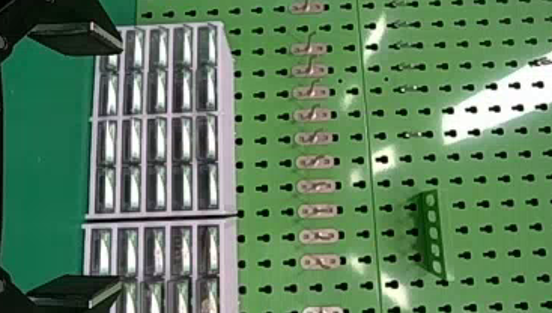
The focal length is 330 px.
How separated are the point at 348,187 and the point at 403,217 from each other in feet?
0.407

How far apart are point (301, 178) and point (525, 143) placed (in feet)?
1.528

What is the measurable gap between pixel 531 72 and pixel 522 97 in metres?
0.059

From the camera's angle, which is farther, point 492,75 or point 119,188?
point 492,75

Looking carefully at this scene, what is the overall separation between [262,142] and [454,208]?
0.410 metres

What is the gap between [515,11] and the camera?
71.0cm

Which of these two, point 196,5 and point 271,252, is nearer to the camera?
point 271,252

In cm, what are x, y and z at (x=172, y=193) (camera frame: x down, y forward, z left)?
(5.8, 50.3, 16.1)

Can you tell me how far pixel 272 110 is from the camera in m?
0.682

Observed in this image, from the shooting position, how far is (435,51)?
69.9 cm

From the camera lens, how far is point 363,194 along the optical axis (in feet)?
2.128

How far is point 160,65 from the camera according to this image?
0.537 metres

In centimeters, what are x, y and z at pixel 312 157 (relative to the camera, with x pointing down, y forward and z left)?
(0.2, 66.3, -7.3)

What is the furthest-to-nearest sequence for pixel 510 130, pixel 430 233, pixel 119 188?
pixel 510 130 → pixel 430 233 → pixel 119 188

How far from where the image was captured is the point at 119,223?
0.491 metres

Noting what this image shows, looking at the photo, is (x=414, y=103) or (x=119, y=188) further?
(x=414, y=103)

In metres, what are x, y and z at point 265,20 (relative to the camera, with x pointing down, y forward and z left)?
(-0.298, 0.718, 0.023)

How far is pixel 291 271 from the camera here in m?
0.625

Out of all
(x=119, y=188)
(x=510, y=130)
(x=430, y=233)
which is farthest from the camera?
(x=510, y=130)

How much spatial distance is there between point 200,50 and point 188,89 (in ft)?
0.234

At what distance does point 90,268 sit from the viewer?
1.575ft

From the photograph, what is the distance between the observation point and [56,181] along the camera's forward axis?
17.37 inches

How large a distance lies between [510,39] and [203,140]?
26.99 inches
